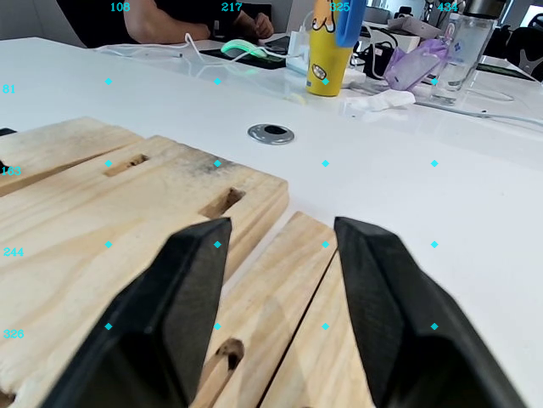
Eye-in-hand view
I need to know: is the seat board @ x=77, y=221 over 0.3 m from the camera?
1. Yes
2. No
2.
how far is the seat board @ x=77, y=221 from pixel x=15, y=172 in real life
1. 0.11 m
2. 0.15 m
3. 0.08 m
3.
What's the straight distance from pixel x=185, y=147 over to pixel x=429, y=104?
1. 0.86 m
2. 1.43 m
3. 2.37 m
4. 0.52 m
4.
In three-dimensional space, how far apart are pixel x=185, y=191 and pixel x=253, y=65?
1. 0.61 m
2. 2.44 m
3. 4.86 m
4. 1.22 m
1.
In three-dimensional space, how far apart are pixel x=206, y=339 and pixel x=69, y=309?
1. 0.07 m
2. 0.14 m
1.
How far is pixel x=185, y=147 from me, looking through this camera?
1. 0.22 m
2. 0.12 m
1.
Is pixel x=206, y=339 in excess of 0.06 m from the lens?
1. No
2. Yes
2.
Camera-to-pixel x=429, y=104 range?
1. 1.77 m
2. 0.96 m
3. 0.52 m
3.
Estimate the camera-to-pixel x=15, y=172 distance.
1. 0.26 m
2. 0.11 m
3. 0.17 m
3.
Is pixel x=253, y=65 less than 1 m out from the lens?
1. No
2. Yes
2.
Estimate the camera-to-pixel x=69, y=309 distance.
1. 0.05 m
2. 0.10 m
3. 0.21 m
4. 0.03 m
2.
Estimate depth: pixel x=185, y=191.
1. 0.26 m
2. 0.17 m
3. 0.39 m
2.
